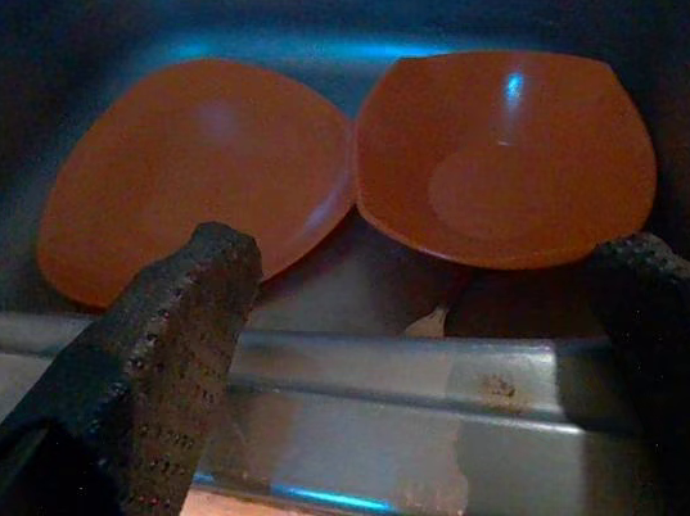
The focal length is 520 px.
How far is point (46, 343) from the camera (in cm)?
11.2
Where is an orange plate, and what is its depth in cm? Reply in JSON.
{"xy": [504, 159], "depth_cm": 35.8}
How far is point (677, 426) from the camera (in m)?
0.074
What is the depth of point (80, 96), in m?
0.408
